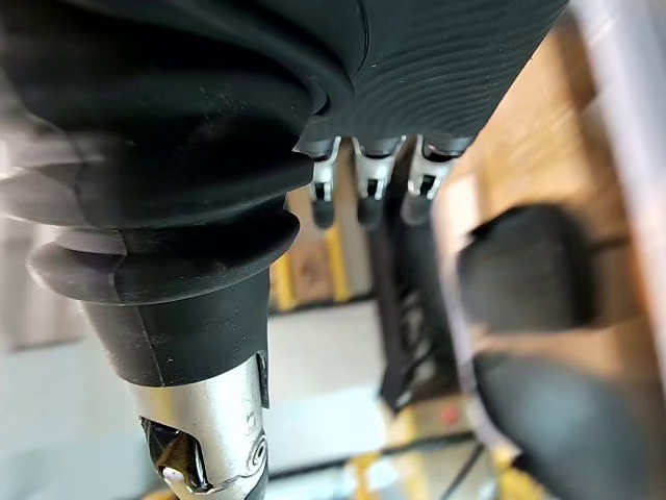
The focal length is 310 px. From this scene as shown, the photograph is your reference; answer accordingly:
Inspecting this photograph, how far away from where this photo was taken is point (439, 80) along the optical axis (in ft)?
0.250

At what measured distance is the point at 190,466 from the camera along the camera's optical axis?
2.94 inches

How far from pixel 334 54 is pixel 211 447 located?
0.089m

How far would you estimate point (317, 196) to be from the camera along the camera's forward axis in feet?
0.551

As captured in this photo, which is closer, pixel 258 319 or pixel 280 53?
pixel 280 53

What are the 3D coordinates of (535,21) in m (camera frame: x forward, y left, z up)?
(0.067, -0.045, 0.052)

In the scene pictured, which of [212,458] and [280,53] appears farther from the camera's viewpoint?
[212,458]

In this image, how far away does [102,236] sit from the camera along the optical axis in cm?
5.5

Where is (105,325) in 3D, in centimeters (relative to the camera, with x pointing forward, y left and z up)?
(6.3, 4.4, -1.2)

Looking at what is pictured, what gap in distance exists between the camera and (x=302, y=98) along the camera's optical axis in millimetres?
61

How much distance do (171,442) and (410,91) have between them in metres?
0.101

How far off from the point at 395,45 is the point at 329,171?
0.089 meters

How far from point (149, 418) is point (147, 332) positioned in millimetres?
22

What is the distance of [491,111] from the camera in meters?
0.093

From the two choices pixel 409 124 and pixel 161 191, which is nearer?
pixel 161 191

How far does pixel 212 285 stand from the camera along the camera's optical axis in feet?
0.192

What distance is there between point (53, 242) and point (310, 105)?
57 mm

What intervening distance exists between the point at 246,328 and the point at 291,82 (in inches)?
2.02

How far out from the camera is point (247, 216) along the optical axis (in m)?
0.064

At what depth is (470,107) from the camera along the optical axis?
8.8 centimetres

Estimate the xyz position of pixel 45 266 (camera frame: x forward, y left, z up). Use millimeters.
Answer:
(57, 51, -1)
